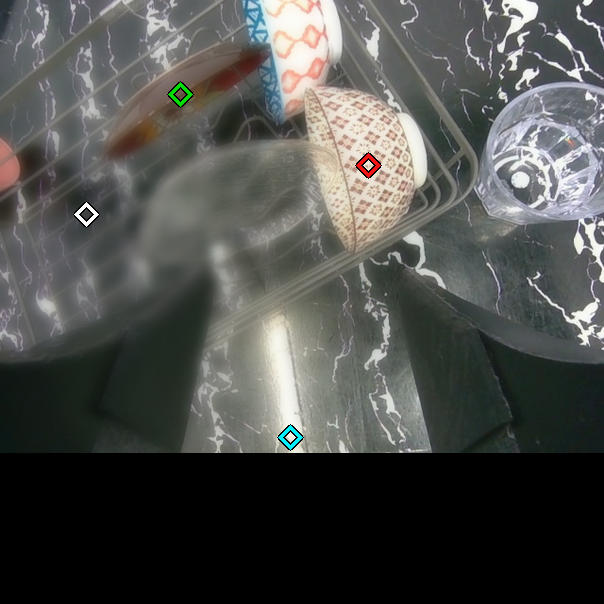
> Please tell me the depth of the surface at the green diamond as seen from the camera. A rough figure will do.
Approx. 0.24 m.
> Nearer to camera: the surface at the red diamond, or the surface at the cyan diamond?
The surface at the red diamond.
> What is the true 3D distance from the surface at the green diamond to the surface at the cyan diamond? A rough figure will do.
Approx. 0.29 m.
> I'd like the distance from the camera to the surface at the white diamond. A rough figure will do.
Approx. 0.40 m.
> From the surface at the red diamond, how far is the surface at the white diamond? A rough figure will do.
Approx. 0.33 m.
